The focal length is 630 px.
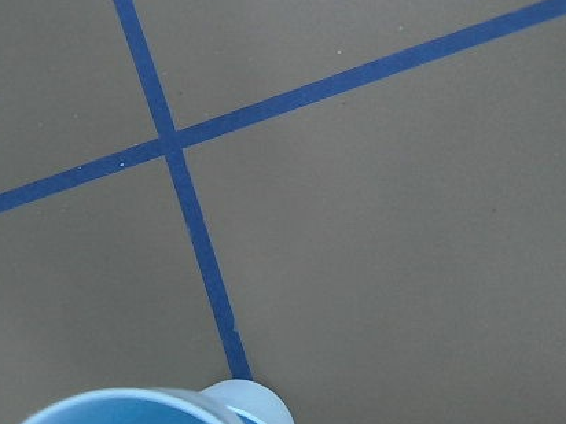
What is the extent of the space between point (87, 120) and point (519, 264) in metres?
0.233

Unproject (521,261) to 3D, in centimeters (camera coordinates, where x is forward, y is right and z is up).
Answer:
(32.0, 11.5, -2.4)

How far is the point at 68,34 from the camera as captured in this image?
1.104ft

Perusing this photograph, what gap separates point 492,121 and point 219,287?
0.525 ft

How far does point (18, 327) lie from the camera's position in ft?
1.099

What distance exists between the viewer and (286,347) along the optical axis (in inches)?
12.85

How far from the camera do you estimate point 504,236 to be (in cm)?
32.1

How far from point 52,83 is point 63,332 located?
5.37 inches

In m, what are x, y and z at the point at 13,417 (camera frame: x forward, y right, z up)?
(0.335, -0.146, -0.112)

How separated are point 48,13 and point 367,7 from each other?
17.2 centimetres

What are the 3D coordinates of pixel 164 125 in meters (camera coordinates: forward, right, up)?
(0.332, -0.063, 0.046)

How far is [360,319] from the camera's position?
12.77 inches

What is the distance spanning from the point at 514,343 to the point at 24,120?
0.279 m

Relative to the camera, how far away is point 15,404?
1.097 feet

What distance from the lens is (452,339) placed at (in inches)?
12.66

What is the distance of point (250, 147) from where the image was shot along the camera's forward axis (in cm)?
32.9

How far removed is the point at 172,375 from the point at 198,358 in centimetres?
1.6

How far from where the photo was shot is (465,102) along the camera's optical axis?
1.061 feet
